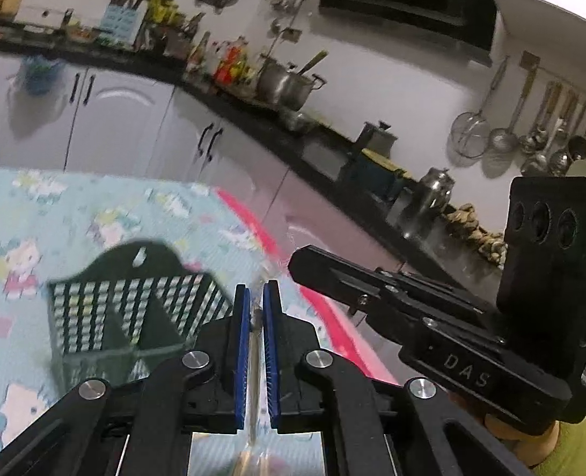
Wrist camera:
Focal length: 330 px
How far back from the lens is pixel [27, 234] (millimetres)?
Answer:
374 millimetres.
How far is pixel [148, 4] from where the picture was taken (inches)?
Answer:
53.1 inches.
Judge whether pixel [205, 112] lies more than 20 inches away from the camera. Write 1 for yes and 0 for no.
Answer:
1
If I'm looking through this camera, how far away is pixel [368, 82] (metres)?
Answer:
1.287 metres.
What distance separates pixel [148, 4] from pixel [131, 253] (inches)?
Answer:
70.9 inches.
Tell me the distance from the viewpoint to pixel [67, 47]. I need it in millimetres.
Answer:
915 millimetres.
